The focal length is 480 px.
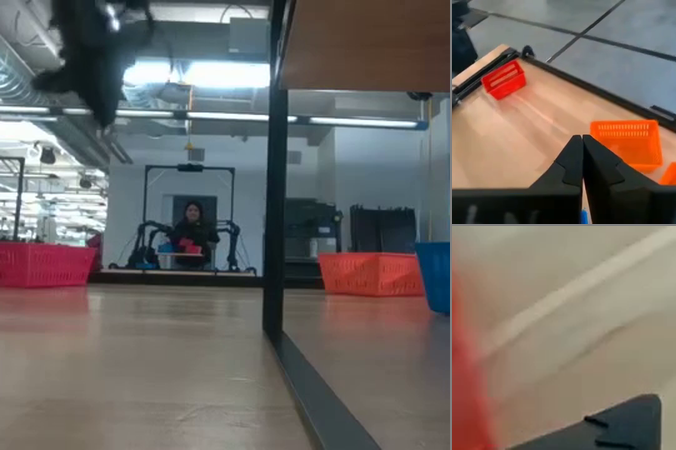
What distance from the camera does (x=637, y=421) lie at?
0.085 metres

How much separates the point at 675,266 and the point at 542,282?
93mm

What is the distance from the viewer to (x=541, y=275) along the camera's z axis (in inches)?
12.84

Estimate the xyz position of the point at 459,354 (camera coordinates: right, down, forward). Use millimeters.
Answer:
(-66, 11, 323)

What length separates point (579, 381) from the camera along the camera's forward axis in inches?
12.91

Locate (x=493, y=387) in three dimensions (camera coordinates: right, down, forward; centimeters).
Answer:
(-4.5, 3.3, 32.5)

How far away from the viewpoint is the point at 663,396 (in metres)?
0.331

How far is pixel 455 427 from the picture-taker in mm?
322

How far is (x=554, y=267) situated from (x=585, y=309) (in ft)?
0.113

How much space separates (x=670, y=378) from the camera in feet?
1.086

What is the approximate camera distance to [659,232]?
0.329 m

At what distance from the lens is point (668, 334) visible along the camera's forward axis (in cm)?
33.1

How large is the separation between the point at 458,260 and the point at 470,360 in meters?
0.066

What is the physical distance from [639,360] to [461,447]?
131mm

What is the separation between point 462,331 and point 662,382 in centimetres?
13.9

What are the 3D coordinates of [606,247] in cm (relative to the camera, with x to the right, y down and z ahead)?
(3.0, -6.2, 32.8)

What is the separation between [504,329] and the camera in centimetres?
32.5
